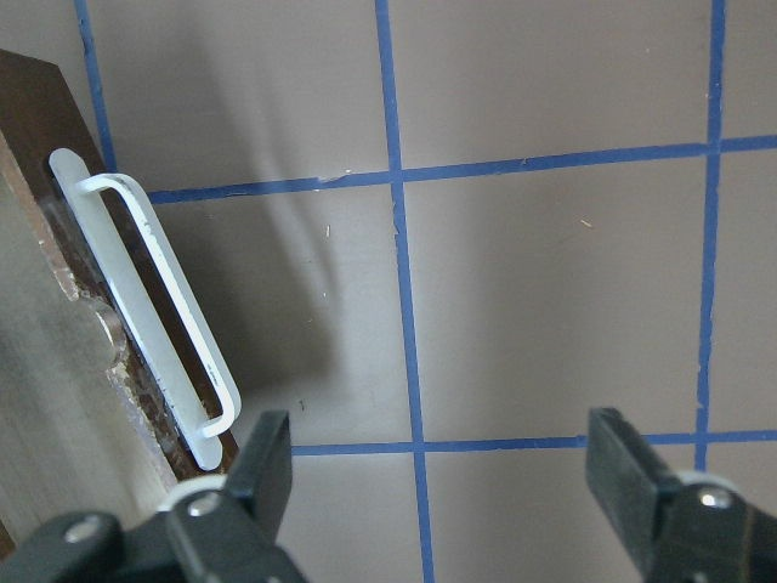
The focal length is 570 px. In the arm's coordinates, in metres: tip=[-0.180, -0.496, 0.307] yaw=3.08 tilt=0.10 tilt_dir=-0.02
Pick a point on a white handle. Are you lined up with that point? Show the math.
White handle: pixel (81, 188)
Where the gripper would land: (458, 257)
Offset right in the image ≈ -0.204 m
Offset up in the image ≈ 0.064 m
Image right, in the arm's axes = (cos(yaw), sin(yaw)) = (cos(3.08), sin(3.08)) = (-0.998, 0.062)
Image up, in the arm's axes = (-sin(yaw), cos(yaw)) = (-0.062, -0.998)
Move = offset right × image right + offset up × image up = -0.204 × (-0.998, 0.062) + 0.064 × (-0.062, -0.998) = (0.200, -0.077) m
New position = tip + move = (-0.180, -0.496) + (0.200, -0.077) = (0.020, -0.573) m
Distance to move = √(0.200² + (-0.077)²) = 0.214 m
Lined up (within 0.02 m)? 0.214 ≥ 0.02, so no
